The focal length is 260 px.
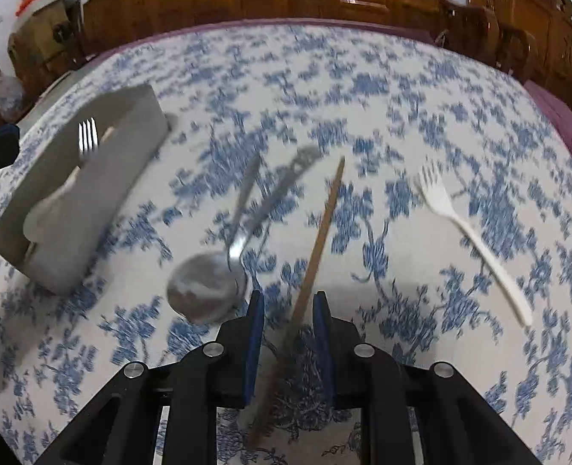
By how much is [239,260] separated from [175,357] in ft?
0.238

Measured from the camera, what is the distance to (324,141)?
21.6 centimetres

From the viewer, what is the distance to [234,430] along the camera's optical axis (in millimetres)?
109

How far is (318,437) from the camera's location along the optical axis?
10.5 cm

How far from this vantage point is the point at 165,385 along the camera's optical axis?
2.59 inches

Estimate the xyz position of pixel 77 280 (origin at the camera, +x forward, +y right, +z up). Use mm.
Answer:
(154, -162, -36)

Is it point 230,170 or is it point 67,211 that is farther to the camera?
point 230,170

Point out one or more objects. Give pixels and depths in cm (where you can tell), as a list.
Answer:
- metal spoon (208, 281)
- slotted metal utensil (285, 186): 19.2 cm
- white plastic fork (468, 228): 15.6 cm
- metal tray (127, 152): 19.0 cm
- brown chopstick (319, 238): 16.7 cm

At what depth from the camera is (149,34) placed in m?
1.011

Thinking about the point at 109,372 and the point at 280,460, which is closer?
the point at 280,460

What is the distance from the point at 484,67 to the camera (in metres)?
0.351

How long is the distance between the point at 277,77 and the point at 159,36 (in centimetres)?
123.9

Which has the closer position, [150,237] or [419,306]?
[419,306]

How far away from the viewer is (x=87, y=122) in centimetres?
21.4

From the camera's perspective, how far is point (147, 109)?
20.0cm

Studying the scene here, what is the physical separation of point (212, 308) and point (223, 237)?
56 mm

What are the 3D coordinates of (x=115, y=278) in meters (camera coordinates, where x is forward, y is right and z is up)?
(0.160, -0.123, -0.033)

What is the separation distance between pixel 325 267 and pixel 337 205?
0.048 m
